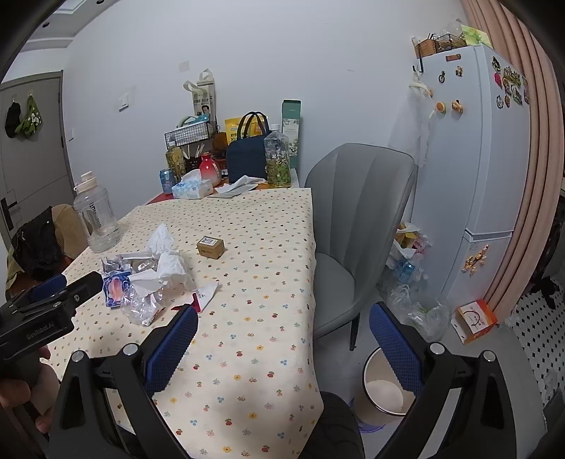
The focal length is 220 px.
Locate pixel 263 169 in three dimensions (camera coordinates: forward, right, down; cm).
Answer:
(79.7, -7.1, -27.9)

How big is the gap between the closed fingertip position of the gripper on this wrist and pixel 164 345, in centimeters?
7.6

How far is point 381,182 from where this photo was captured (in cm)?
61.3

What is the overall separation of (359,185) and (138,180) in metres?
1.32

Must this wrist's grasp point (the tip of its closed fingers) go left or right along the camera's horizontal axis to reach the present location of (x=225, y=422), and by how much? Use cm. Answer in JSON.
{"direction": "left", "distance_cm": 5.7}

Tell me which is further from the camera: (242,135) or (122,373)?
(242,135)

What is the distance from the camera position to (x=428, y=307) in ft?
2.79

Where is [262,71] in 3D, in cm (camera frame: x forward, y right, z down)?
(85.3, -10.4, -87.0)

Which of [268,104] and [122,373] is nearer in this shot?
[122,373]

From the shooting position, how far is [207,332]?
25.6cm

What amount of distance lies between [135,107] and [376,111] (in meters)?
1.42

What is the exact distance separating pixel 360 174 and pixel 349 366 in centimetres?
83.4

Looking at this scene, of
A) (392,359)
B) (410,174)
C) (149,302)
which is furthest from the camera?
(410,174)

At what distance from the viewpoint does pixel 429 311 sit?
0.81 metres

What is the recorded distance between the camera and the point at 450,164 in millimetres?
740

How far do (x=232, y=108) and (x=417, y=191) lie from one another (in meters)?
1.14

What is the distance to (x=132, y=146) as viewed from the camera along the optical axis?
104.9 cm

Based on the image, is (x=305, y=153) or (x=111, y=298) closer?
(x=111, y=298)

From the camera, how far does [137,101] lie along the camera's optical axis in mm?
899

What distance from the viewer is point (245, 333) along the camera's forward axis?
255mm

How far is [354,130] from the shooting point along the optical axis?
39.13 inches

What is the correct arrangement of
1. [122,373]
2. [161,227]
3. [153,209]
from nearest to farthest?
[122,373] → [161,227] → [153,209]

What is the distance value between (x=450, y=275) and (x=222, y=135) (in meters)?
1.36

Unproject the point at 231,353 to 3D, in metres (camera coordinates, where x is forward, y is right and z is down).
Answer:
(0.229, -0.061, 0.132)

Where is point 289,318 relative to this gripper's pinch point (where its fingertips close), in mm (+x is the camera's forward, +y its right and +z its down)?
(145, 8, 64)

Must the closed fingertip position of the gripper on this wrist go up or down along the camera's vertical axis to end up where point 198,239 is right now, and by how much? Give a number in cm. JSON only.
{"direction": "up", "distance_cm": 4.3}

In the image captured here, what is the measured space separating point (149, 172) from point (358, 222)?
4.087 feet
